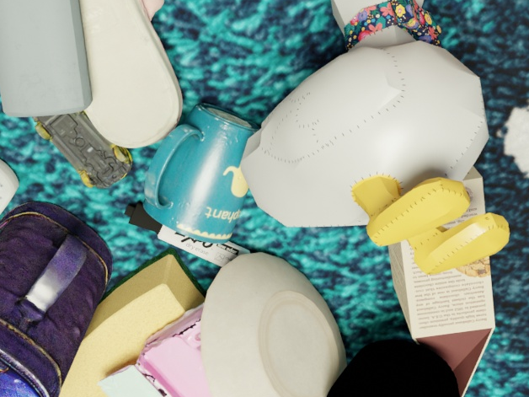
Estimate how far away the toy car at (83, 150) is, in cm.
70.4
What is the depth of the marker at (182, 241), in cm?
73.3
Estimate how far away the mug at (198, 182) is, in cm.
66.7
